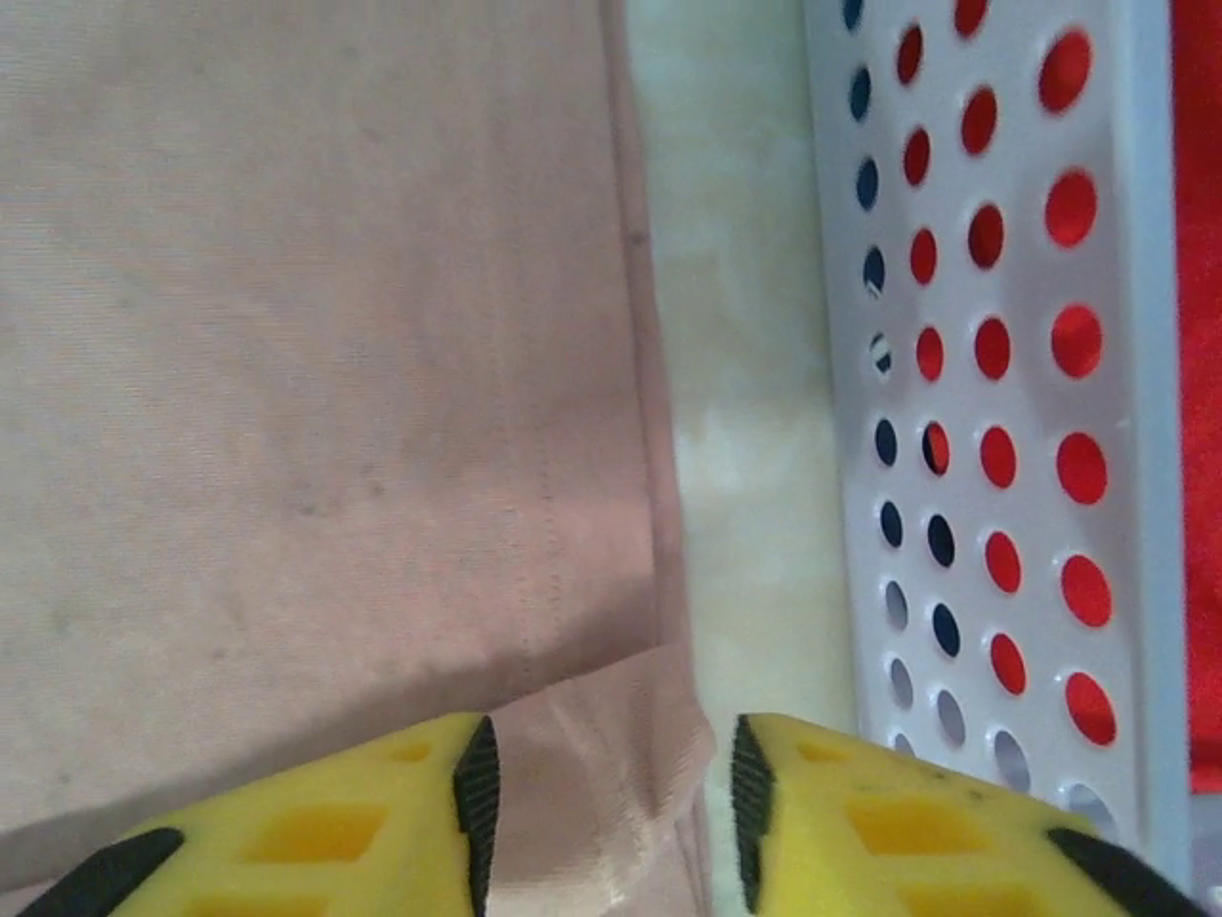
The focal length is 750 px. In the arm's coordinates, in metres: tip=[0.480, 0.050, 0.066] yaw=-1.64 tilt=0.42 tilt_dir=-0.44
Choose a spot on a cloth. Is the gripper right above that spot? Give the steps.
Cloth: at (337, 472)
Where the gripper would land: (568, 631)
Gap right in the picture ≈ -0.042 m
Gap up in the picture ≈ 0.032 m
Picture right, in the arm's axes = (cos(yaw), sin(yaw)) = (cos(-1.64), sin(-1.64)) = (-0.069, -0.998)
Picture up, in the arm's axes = (-sin(yaw), cos(yaw)) = (0.998, -0.069)
Move = gap right × picture right + gap up × picture up = -0.042 × (-0.069, -0.998) + 0.032 × (0.998, -0.069) = (0.035, 0.040) m
Target = tip + move = (0.480, 0.050) + (0.035, 0.040) = (0.515, 0.090) m
Distance to move = √(0.035² + 0.040²) = 0.053 m
Lined up (within 0.02 m)? 0.053 ≥ 0.02, so no
